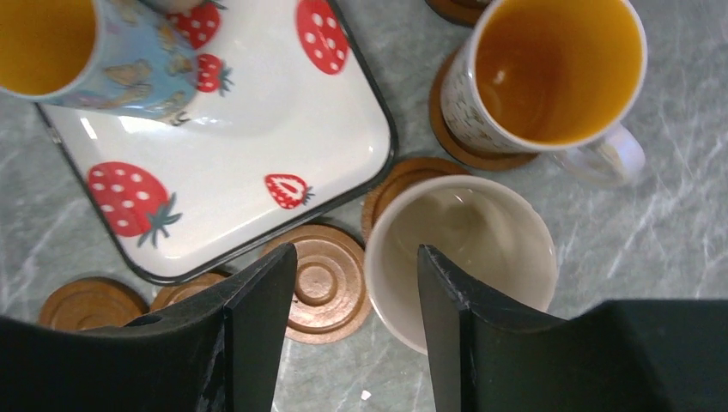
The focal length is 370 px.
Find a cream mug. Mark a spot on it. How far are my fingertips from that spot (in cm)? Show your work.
Where the fingertips would meet: at (356, 251), depth ≈ 14.9 cm
Cream mug: at (461, 214), depth ≈ 31.7 cm
Forward = object depth − fingertip depth = 31.7 − 14.9 = 16.8 cm
Right of the fingertips ≈ 8.3 cm
Down from the fingertips ≈ -1.0 cm
Distance = √(forward² + right² + down²) = √(16.8² + 8.3² + (-1.0)²) = 18.8 cm
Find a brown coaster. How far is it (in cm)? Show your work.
Location: (330, 304)
Opposite edges: (305, 226), (338, 339)
Size in pixels = √((338 − 305)² + (339 − 226)²) = 118 px
Actual size ≈ 10.7 cm
Distance = focal length × actual size ÷ size in pixels = 370 × 10.7 ÷ 118 = 33.6 cm
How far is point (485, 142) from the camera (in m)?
0.240
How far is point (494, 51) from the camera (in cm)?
29.1
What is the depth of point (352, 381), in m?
0.349
